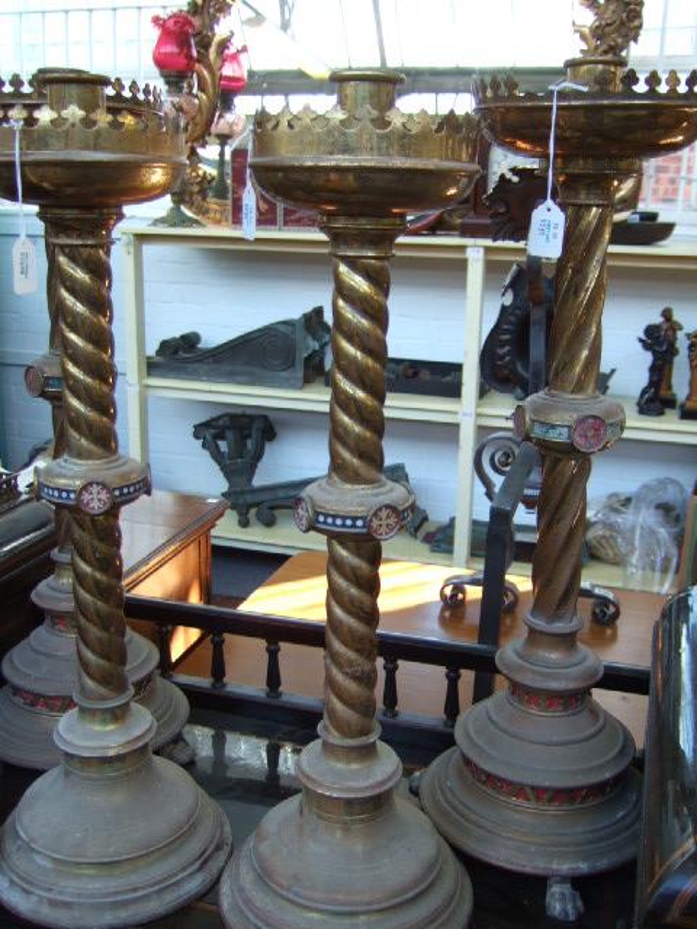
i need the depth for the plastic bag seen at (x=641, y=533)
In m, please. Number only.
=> 3.07
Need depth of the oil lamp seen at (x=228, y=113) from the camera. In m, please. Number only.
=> 3.10
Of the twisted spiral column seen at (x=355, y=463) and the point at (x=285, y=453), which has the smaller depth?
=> twisted spiral column seen at (x=355, y=463)
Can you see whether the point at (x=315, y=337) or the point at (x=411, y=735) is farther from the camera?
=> point at (x=315, y=337)
